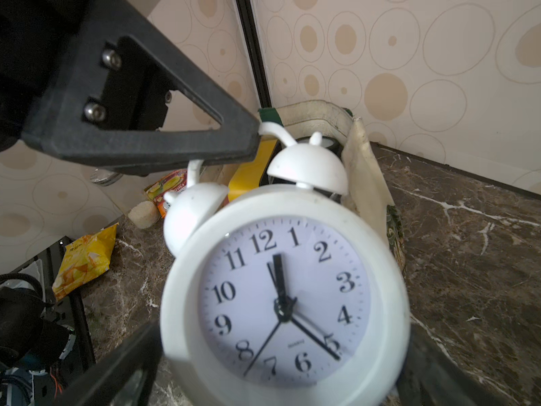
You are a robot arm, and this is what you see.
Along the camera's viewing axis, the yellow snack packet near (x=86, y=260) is 48.2 centimeters out.
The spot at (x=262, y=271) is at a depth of 7.9 centimeters.
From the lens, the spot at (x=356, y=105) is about 61.0 centimeters away.
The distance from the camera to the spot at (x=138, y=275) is 47.6 centimeters.
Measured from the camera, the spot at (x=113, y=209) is 66.4 centimeters away.
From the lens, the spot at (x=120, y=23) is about 9.1 centimeters away.
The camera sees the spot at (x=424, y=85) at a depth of 47.0 centimeters.
